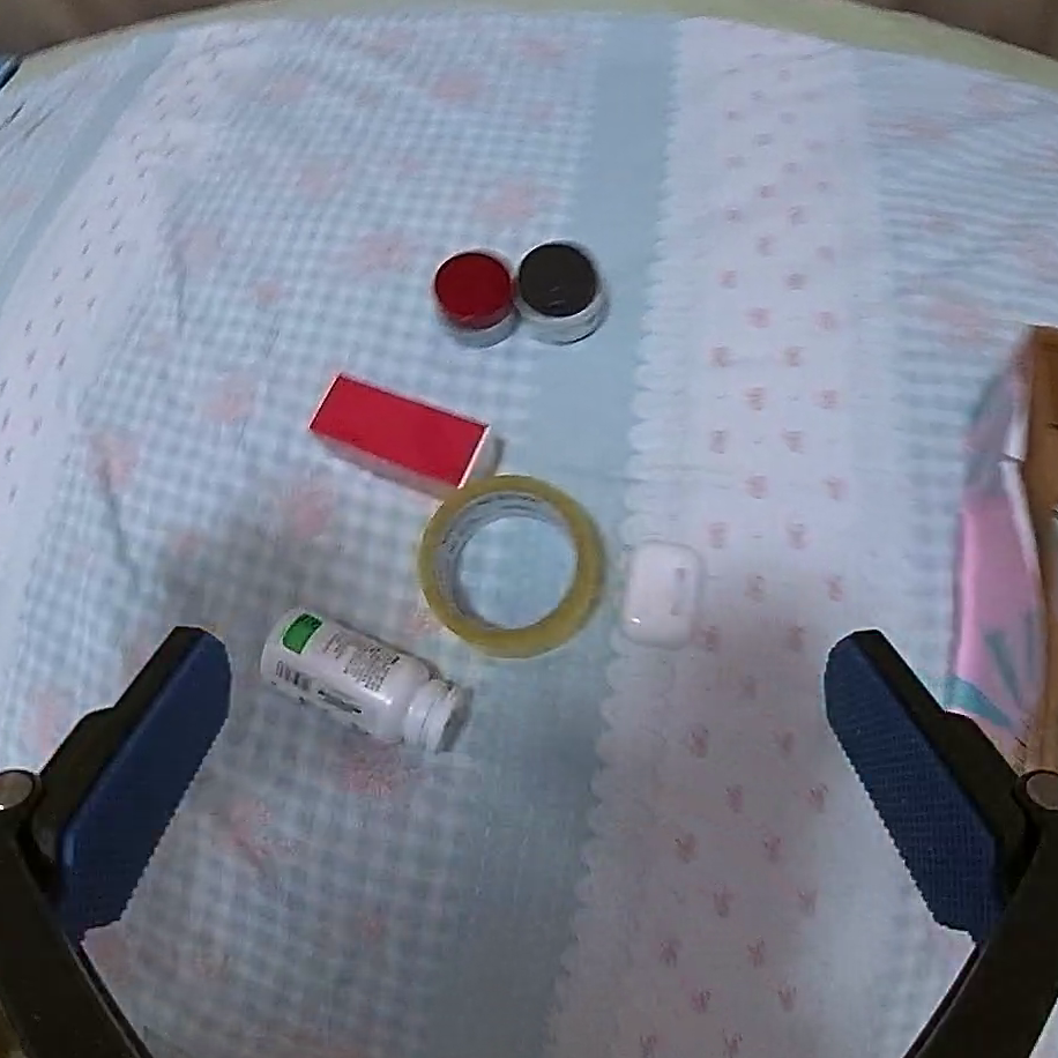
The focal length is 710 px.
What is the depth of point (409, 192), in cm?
54.2
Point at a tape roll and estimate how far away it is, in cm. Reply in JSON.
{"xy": [513, 566], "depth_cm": 40.4}
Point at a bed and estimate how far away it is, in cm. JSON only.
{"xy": [753, 918], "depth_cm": 29.6}
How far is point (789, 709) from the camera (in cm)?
34.8
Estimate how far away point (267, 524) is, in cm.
43.1
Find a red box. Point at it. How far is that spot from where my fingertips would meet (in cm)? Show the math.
Where the fingertips would meet: pixel (523, 627), depth ≈ 12.9 cm
Red box: pixel (403, 441), depth ≈ 40.9 cm
Forward = object depth - fingertip depth = 40.9 - 12.9 = 28.0 cm
Right of the fingertips ≈ -6.8 cm
Down from the fingertips ≈ -3.1 cm
Total distance = sqrt(forward^2 + right^2 + down^2) = sqrt(28.0^2 + (-6.8)^2 + (-3.1)^2) = 29.0 cm
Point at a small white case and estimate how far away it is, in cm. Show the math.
Pixel: (661, 597)
Edge pixels: (655, 646), (668, 544)
Size in the image = sqrt((668 - 655)^2 + (646 - 544)^2) = 103 px
Physical size ≈ 5.8 cm
Distance from the camera = focal length * physical size / size in the image = 710 * 5.8 / 103 = 40.0 cm
